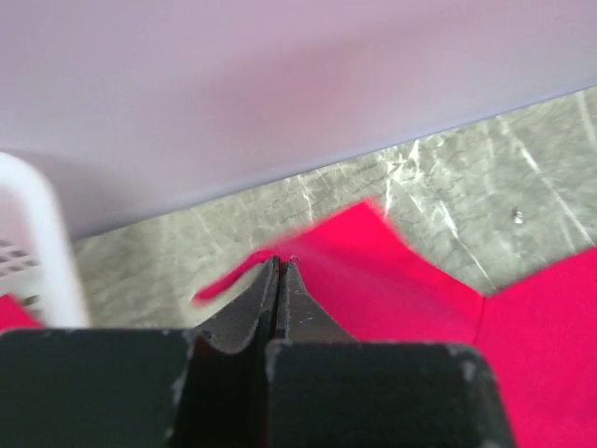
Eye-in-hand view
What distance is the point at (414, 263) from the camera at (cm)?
28 centimetres or so.
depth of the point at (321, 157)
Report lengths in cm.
30 centimetres, roughly.
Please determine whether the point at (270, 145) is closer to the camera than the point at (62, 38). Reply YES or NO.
NO
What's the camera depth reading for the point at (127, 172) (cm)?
Close to 23 centimetres.
